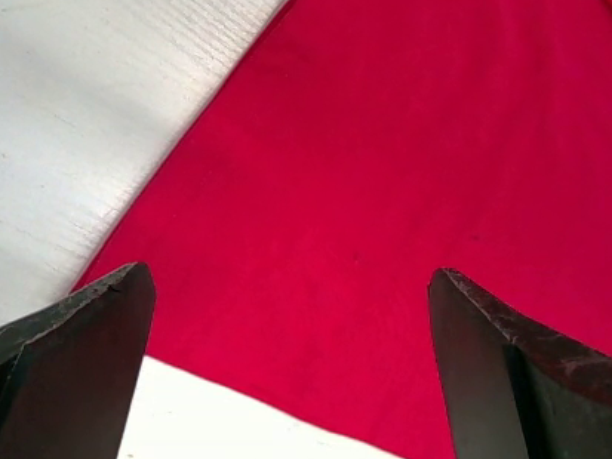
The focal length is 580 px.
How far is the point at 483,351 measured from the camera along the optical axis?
10.3cm

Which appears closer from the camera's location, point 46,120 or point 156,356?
point 46,120

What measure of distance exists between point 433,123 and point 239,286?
0.361ft

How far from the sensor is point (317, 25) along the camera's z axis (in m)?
0.222

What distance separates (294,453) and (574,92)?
22.1 centimetres

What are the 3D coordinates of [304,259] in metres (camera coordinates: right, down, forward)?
(-0.001, 0.013, 0.255)

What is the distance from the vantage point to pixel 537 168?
280 mm

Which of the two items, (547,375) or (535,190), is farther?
(535,190)

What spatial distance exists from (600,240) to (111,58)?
259mm

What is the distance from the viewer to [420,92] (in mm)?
246

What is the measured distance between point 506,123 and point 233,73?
0.129 m

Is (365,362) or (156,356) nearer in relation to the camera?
(156,356)

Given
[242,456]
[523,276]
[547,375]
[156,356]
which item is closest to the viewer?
[547,375]

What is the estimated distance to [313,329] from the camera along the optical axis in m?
0.268

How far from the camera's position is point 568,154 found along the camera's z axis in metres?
0.283

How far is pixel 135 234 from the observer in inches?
8.90

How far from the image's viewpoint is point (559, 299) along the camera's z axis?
31.4 cm

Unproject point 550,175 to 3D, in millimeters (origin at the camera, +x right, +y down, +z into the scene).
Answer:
(120, -27, 284)

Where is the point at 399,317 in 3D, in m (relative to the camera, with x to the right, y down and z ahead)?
(0.045, 0.042, 0.282)

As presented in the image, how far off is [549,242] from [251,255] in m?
0.157

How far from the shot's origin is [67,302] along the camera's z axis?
0.116m

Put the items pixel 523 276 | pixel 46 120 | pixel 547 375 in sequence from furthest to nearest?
pixel 523 276 > pixel 46 120 > pixel 547 375

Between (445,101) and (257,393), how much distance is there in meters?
0.156
